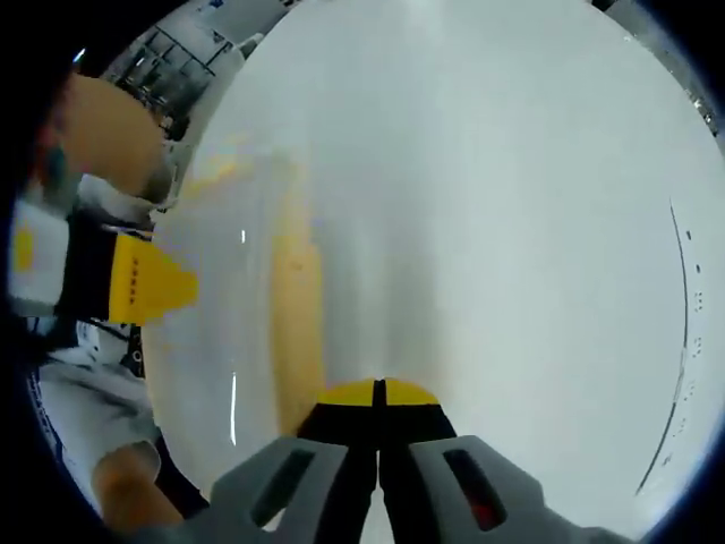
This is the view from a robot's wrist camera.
depth of the spot at (503,218)	138 millimeters.
distance the spot at (503,218) to the spot at (574,322)	86 millimeters.
farther from camera (the spot at (574,355) vs the spot at (307,450))	The spot at (574,355).
the spot at (378,90) minus the spot at (517,295) depth	53 millimeters.
distance camera to the spot at (574,322)	114 millimeters.
the spot at (529,232) range from camera	131 millimeters.
